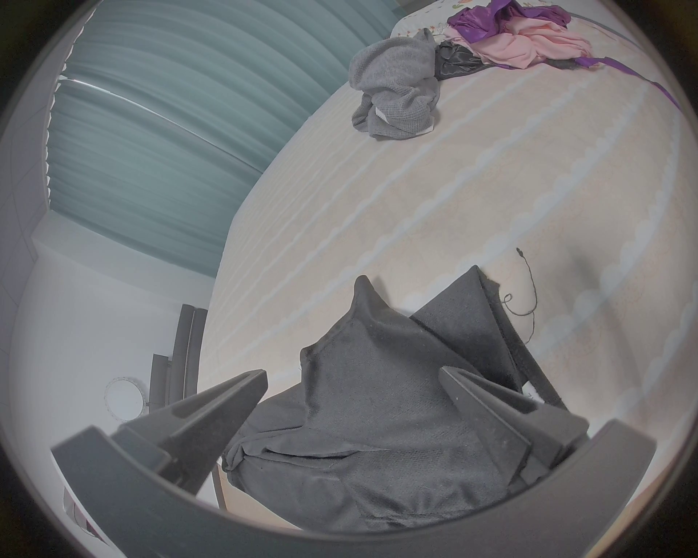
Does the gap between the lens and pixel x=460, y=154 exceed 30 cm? No
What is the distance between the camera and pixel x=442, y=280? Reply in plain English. From where the picture was taken, pixel x=442, y=280 is about 15 cm away.
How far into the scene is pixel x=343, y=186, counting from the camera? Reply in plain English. The estimated depth of pixel x=343, y=186 from the camera is 30 cm.
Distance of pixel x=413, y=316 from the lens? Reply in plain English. Looking through the camera, pixel x=413, y=316 is about 15 cm away.
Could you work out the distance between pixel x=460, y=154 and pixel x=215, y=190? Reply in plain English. The 3D distance between pixel x=460, y=154 and pixel x=215, y=190 comes to 184 cm.
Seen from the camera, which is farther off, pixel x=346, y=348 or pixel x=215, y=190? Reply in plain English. Of pixel x=346, y=348 and pixel x=215, y=190, the more distant from the viewpoint is pixel x=215, y=190.
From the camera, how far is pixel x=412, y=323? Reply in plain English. The depth of pixel x=412, y=323 is 14 cm.
